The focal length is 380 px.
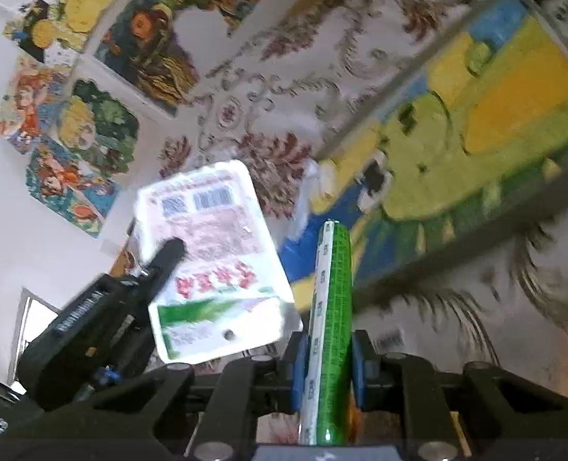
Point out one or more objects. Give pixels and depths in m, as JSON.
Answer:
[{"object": "white flat packet", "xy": [214, 250], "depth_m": 0.267}, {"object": "green stick pack", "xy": [335, 303], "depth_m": 0.130}, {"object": "painted box", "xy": [503, 137], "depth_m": 0.249}]

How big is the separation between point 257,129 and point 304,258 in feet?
1.03

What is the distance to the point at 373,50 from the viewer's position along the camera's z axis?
530 mm

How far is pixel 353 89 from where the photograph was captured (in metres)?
0.53

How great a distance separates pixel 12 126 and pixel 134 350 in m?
1.35

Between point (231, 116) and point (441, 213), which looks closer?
point (441, 213)

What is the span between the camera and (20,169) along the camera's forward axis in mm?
1193

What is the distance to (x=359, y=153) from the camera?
471 mm

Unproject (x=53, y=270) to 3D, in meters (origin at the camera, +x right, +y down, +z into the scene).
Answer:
(-0.987, 0.157, 1.414)

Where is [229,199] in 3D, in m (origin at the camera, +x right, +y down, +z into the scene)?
(-0.042, -0.024, 0.298)

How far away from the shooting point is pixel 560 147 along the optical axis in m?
0.19

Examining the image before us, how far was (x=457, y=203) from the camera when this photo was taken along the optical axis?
0.27m

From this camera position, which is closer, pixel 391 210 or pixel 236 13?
pixel 391 210

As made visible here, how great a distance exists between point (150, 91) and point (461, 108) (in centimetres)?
103.4

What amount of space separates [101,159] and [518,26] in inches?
49.23

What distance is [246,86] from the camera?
708 mm

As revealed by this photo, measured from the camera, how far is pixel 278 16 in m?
1.00

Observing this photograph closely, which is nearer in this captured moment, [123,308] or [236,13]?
[123,308]
